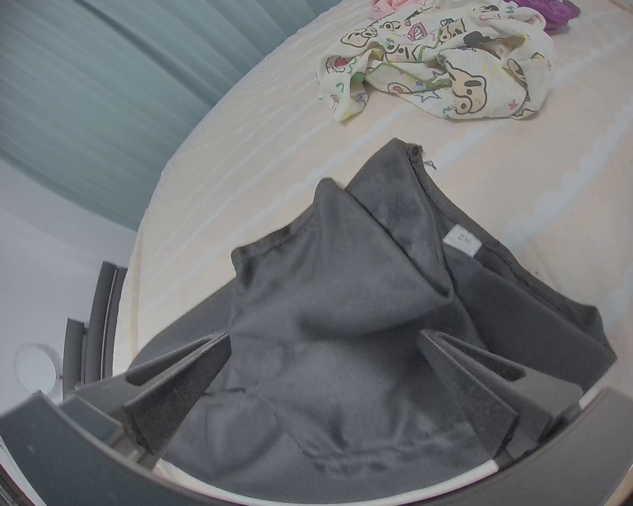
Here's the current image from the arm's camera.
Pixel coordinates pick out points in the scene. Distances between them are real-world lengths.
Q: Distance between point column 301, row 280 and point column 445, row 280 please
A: 105 mm
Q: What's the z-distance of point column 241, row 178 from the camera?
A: Point column 241, row 178 sits about 312 mm away.
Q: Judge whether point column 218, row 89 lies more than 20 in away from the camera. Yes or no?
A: Yes.
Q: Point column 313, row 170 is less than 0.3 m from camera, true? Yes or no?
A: Yes.
